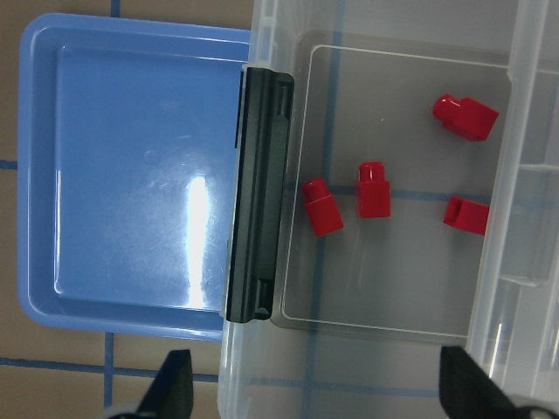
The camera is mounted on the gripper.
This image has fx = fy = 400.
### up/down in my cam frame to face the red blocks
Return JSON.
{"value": "up"}

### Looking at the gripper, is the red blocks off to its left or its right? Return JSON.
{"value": "right"}

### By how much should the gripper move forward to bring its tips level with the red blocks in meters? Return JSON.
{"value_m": 0.262}

